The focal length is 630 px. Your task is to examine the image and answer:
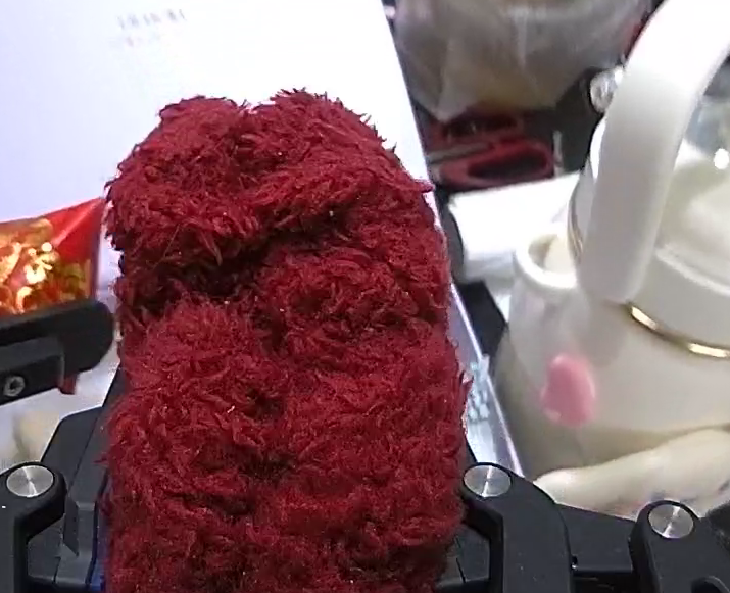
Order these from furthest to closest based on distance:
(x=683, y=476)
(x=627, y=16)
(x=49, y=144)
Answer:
(x=627, y=16) → (x=49, y=144) → (x=683, y=476)

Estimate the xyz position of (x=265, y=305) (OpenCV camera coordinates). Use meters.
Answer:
(-0.013, 0.001, 0.082)

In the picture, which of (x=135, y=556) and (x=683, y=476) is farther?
(x=683, y=476)

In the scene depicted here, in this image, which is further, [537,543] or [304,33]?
[304,33]

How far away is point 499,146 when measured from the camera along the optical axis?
14.54 inches

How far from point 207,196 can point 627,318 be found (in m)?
0.11

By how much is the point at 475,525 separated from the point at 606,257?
84mm

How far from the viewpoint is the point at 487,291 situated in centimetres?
30.3

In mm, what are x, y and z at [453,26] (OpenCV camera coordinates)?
(56, -154, 340)

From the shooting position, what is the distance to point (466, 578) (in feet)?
0.25

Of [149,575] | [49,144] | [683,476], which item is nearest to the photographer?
[149,575]

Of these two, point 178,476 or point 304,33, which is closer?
point 178,476

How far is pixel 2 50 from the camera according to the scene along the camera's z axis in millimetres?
253

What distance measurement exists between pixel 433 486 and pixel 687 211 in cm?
9.7

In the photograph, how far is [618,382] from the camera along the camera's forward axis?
15.9cm

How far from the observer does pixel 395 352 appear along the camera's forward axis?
3.25 inches

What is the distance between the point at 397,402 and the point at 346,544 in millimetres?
19

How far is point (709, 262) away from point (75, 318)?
15.0cm

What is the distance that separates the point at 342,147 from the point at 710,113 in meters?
0.10

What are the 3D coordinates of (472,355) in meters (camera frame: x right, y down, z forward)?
(0.038, 0.021, 0.220)

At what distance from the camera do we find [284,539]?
0.07 metres

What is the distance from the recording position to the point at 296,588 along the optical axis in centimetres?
6.6

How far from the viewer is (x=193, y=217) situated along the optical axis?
8.4cm
